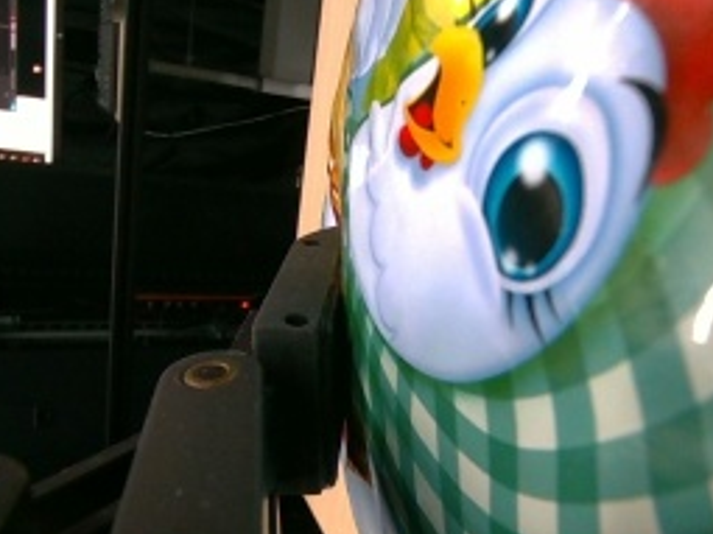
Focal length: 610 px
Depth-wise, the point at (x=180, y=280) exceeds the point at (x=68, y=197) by 31.0 centimetres.
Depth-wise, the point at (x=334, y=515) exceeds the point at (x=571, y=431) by 39.9 centimetres.
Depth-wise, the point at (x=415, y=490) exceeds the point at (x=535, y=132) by 2.0 centimetres.
